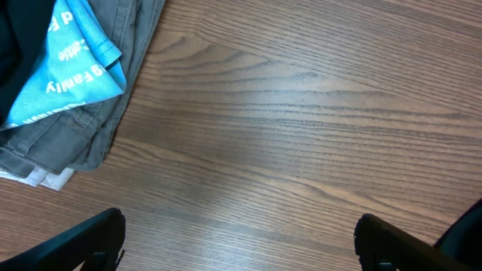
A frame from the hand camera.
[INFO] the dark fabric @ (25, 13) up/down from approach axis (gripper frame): up by 0.074 m
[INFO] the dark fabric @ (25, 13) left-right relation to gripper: left
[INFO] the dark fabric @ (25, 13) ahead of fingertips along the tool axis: 0.113 m
